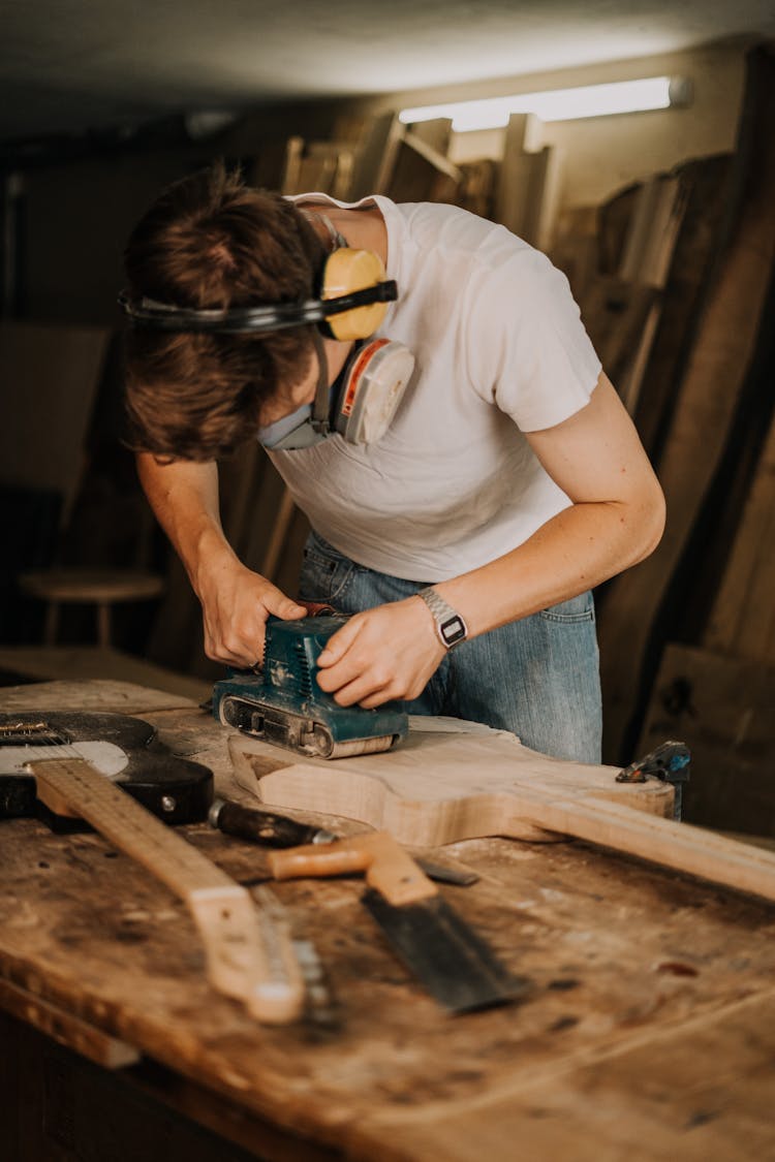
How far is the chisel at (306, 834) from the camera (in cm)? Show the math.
Edges: (207, 813), (471, 885)
True size ≈ 33.5 cm
Apparent size = √((471 - 207)² + (885 - 813)²) = 274 px
Focal length ≈ 1240 px
Depth = focal length × true size / apparent size = 1240 × 33.5 / 274 = 151.6 cm
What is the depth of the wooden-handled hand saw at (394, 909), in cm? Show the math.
Edges: (311, 845), (514, 1001)
True size ≈ 26.3 cm
Apparent size = √((514 - 311)² + (1001 - 845)²) = 256 px
Depth = focal length × true size / apparent size = 1240 × 26.3 / 256 = 127.4 cm
